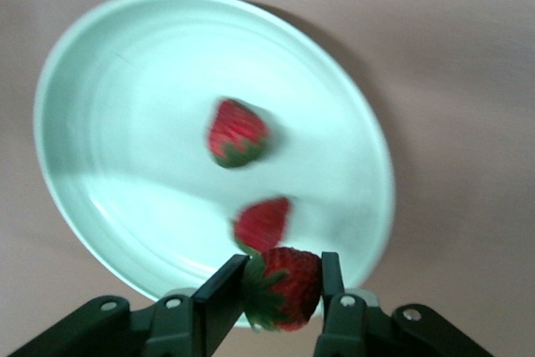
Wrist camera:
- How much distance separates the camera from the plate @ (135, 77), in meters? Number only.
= 0.200
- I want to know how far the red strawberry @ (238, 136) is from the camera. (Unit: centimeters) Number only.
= 17.6
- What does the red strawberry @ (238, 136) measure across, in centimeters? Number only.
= 2.9
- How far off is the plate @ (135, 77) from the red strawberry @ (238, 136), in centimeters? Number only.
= 7.4
